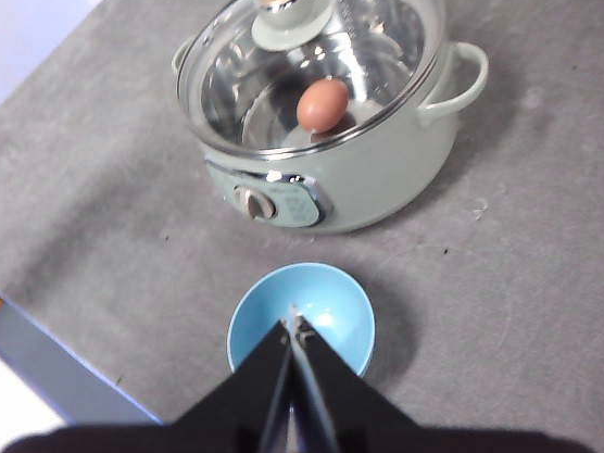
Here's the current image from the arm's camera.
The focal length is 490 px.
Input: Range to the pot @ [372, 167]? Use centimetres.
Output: It's about 38.8 centimetres away.
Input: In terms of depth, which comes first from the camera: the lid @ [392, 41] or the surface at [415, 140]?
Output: The closer one is the surface at [415, 140].
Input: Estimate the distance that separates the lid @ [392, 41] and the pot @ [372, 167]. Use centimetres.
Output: About 16.7 centimetres apart.
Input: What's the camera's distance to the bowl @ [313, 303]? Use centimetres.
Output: It's roughly 43.0 centimetres from the lens.
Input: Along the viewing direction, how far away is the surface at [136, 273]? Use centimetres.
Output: I'd say 53.5 centimetres.
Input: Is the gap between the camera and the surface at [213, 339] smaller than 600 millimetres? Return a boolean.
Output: true
